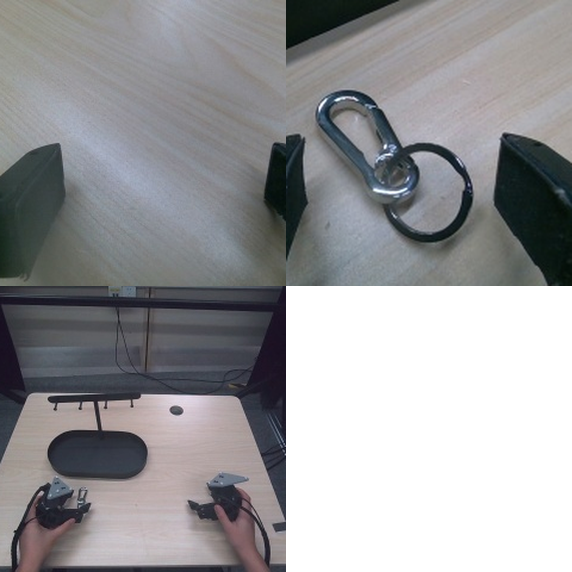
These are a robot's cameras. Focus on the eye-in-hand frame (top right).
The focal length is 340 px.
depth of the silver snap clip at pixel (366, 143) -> 12.4 centimetres
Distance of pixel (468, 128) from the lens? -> 13.6 centimetres
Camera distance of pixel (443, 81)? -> 14.4 centimetres
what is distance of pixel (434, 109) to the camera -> 13.7 centimetres
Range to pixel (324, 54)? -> 13.9 centimetres
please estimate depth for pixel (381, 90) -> 13.6 centimetres
